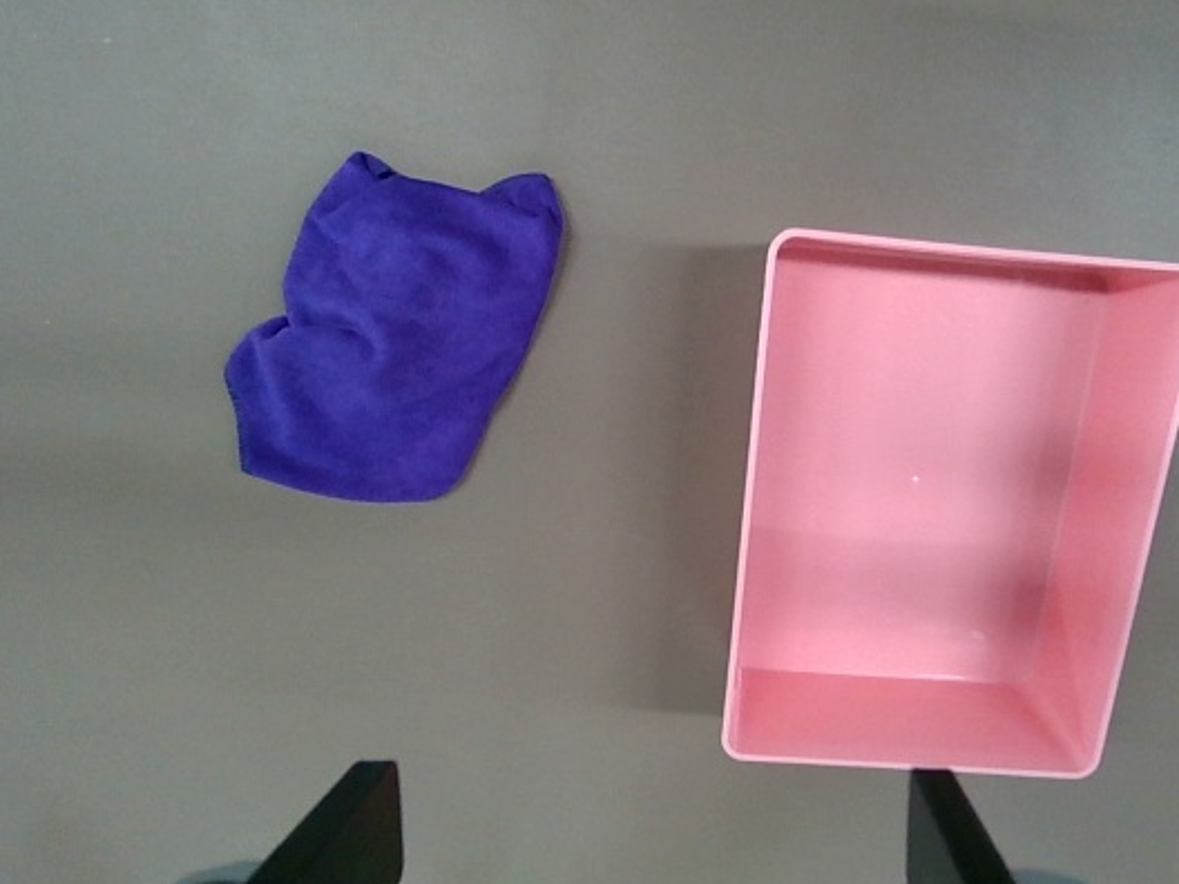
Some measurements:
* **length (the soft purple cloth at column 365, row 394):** 227 millimetres.
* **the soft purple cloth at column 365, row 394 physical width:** 152 millimetres.
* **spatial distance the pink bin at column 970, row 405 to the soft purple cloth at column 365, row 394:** 399 millimetres.
